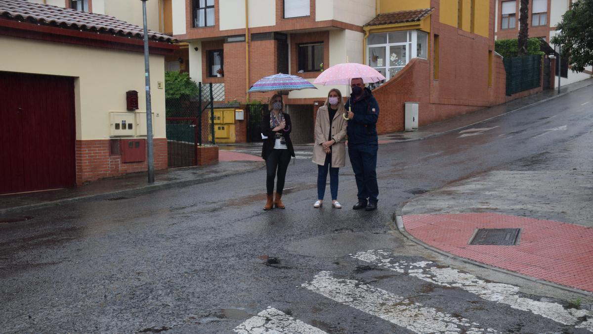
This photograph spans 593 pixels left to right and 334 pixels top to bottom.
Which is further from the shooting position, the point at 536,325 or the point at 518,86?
the point at 518,86

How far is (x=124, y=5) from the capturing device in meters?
33.8

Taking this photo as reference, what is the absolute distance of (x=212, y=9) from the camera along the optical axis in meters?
30.7

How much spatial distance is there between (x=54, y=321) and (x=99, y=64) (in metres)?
10.7

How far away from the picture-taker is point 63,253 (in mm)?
6816

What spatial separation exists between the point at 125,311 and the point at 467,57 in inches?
1222

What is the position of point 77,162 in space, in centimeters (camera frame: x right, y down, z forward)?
(-518, -11, 1384)

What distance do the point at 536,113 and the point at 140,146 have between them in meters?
20.9

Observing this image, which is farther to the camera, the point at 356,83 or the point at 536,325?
the point at 356,83

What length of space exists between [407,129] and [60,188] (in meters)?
17.9

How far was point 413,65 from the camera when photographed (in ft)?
90.6

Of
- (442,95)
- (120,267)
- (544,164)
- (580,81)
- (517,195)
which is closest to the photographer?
(120,267)

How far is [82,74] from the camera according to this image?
45.2 ft

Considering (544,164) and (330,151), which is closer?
(330,151)

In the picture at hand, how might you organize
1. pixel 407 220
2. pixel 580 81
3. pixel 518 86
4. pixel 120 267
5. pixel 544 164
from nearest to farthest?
pixel 120 267 → pixel 407 220 → pixel 544 164 → pixel 518 86 → pixel 580 81

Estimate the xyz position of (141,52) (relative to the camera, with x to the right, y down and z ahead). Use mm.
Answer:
(-4040, -2990, 15273)

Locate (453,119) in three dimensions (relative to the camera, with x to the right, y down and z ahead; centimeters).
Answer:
(825, -249, 3078)

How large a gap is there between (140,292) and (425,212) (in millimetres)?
4938

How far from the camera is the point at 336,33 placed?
28.1 metres

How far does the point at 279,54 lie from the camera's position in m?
29.1

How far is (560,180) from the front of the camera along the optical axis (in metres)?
11.3

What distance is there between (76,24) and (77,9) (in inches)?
901

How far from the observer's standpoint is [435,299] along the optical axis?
197 inches
